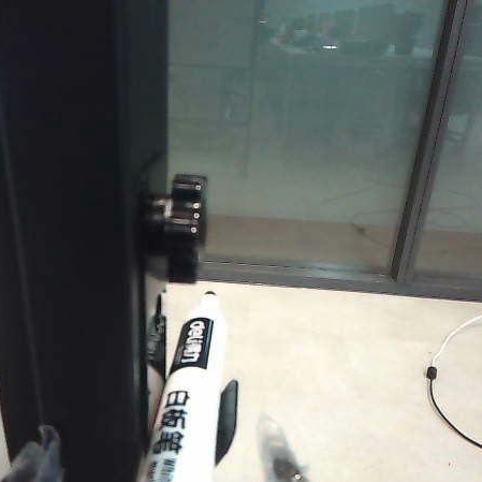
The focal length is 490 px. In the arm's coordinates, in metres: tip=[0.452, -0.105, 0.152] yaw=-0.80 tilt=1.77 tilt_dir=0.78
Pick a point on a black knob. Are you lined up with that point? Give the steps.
Black knob: at (172, 220)
Going straight down, the gripper lands at: (159, 456)
Offset right in the image ≈ 0.000 m
Offset up in the image ≈ 0.006 m
Image right, in the arm's axes = (cos(yaw), sin(yaw)) = (cos(-0.80), sin(-0.80)) = (0.697, -0.717)
Image up, in the arm's axes = (-sin(yaw), cos(yaw)) = (0.717, 0.697)
Move = offset right × image right + offset up × image up = 0.000 × (0.697, -0.717) + 0.006 × (0.717, 0.697) = (0.004, 0.004) m
Target = tip + move = (0.452, -0.105) + (0.004, 0.004) = (0.456, -0.101) m
Length of the move = √(0.004² + 0.004²) = 0.006 m
Lined up (within 0.02 m)? 0.006 < 0.02, so yes
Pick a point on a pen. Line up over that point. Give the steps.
Pen: at (187, 408)
Going straight down, the gripper lands at: (159, 456)
Offset right in the image ≈ 0.005 m
Offset up in the image ≈ 0.014 m
Image right, in the arm's axes = (cos(yaw), sin(yaw)) = (cos(-0.80), sin(-0.80)) = (0.697, -0.717)
Image up, in the arm's axes = (-sin(yaw), cos(yaw)) = (0.717, 0.697)
Move = offset right × image right + offset up × image up = 0.005 × (0.697, -0.717) + 0.014 × (0.717, 0.697) = (0.014, 0.006) m
Target = tip + move = (0.452, -0.105) + (0.014, 0.006) = (0.466, -0.099) m
Length of the move = √(0.014² + 0.006²) = 0.015 m
Lined up to begin with (within 0.02 m)? 0.015 < 0.02, so yes
